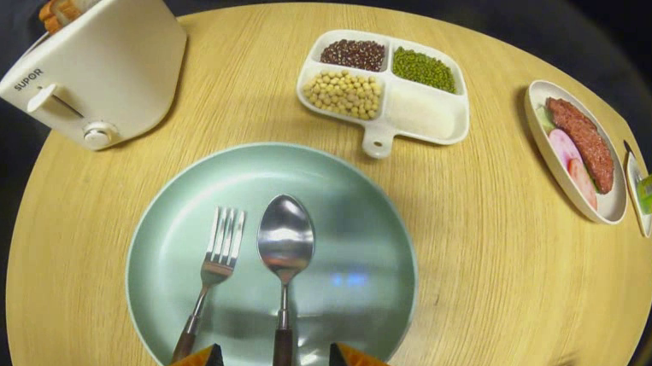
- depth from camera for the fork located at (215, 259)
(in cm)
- 19 centimetres
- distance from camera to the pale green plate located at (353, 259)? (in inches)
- 7 inches
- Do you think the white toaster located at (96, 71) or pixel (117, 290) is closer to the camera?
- the white toaster located at (96, 71)
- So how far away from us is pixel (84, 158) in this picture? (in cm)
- 24 centimetres
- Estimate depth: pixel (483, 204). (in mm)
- 215 millimetres
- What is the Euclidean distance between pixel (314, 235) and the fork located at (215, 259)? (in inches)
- 3 inches
